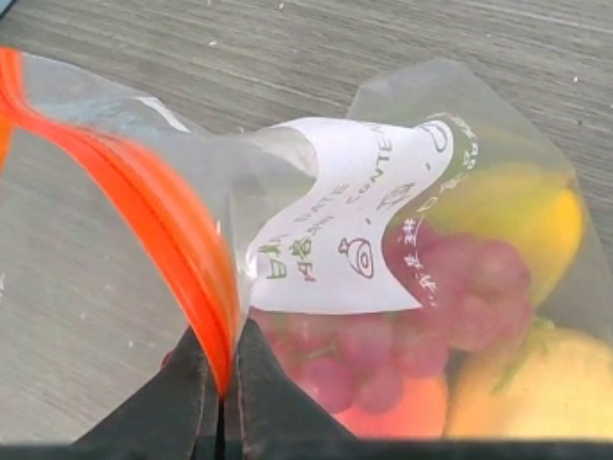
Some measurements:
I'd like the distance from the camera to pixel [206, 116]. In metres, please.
0.381 m
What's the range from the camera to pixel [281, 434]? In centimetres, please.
8.4 cm
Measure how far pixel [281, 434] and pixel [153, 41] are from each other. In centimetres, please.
35.1 cm
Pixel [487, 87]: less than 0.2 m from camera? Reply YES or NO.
NO
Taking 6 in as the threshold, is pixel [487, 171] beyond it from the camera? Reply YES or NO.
YES
